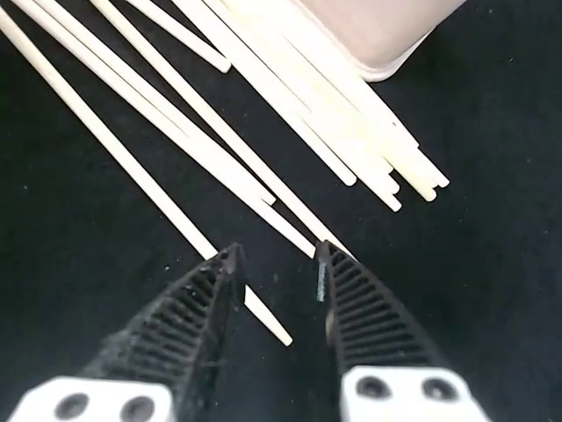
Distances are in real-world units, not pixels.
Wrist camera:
Input: Kindly provide the distance between point (111, 301) and point (232, 29). No need to be exact.
Output: 13 centimetres.
Input: distance from camera to point (349, 206)? No need to be exact.
Output: 18 centimetres.
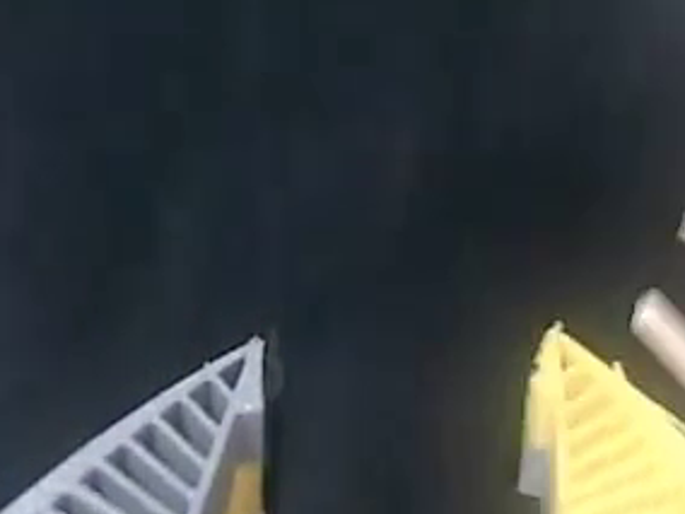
Input: Kindly provide the distance between point (647, 459) and point (334, 507). No need to be exact.
Output: 10 centimetres.
Input: distance from camera to point (445, 102)? No need to be exact.
Output: 19 centimetres.
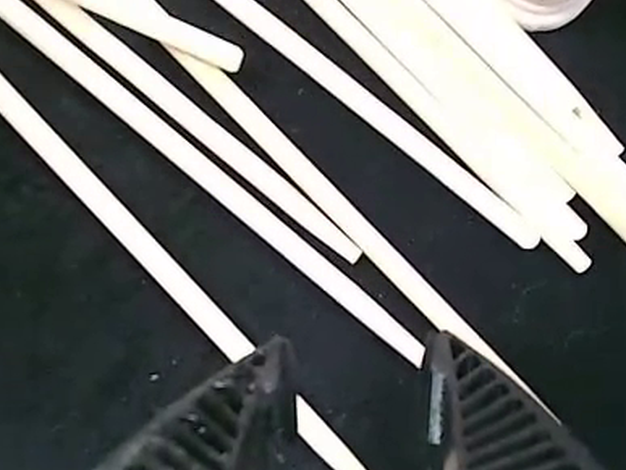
Input: Kindly provide the distance between point (503, 180) and point (334, 75). No need to be exact.
Output: 5 centimetres.
Input: distance from camera to point (277, 331)? No need to be exact.
Output: 17 centimetres.
